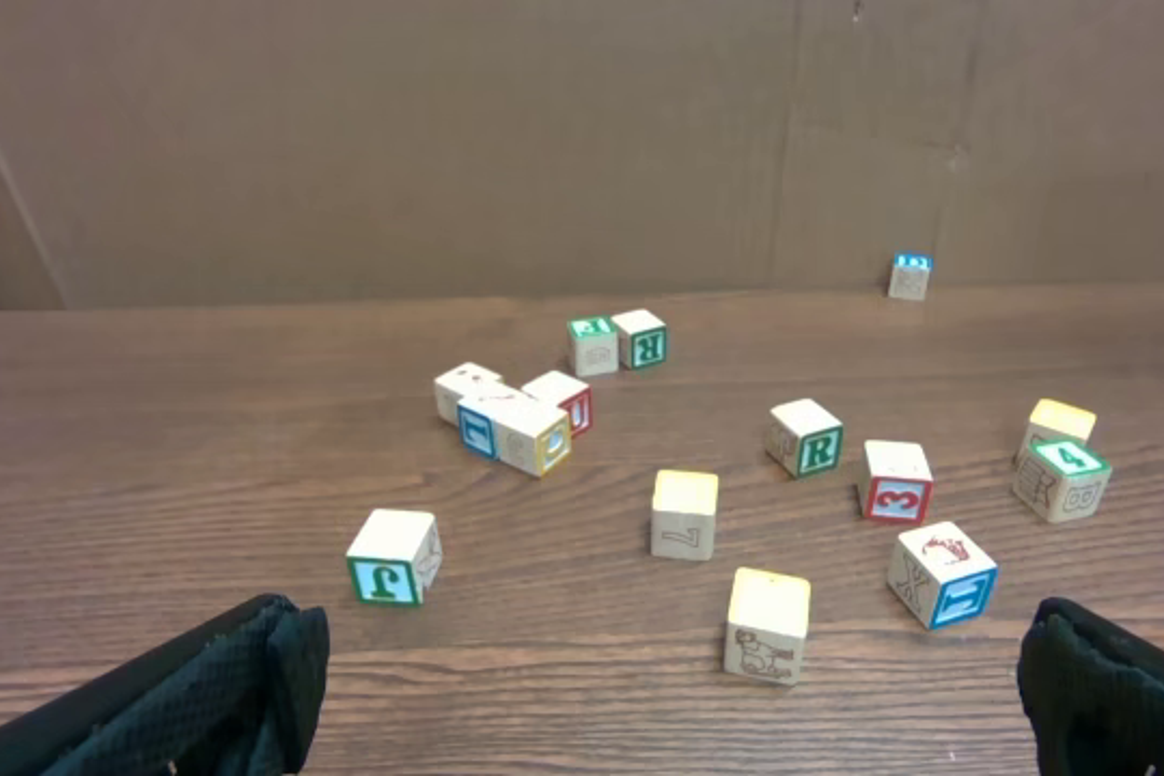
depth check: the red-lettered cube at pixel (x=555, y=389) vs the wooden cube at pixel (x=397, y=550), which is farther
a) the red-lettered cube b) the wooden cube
a)
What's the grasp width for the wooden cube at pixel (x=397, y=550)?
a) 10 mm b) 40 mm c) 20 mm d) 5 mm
b)
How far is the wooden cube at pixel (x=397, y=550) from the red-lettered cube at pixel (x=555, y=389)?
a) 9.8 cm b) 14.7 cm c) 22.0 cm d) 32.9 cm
b)
